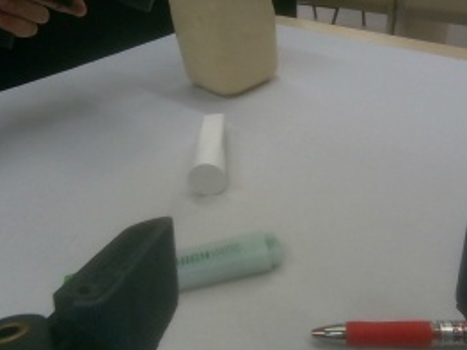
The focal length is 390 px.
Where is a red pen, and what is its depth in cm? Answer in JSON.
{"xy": [425, 333], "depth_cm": 17.6}
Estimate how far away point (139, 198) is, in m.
0.285
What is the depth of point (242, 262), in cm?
21.3
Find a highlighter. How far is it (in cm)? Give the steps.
Pixel: (247, 254)
Opposite edges: (225, 240), (233, 277)
Apparent size = √((233 − 225)² + (277 − 240)²) = 38 px
True size ≈ 2.1 cm
Distance from the camera = focal length × true size / apparent size = 390 × 2.1 / 38 = 21.6 cm
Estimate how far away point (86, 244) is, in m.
0.251
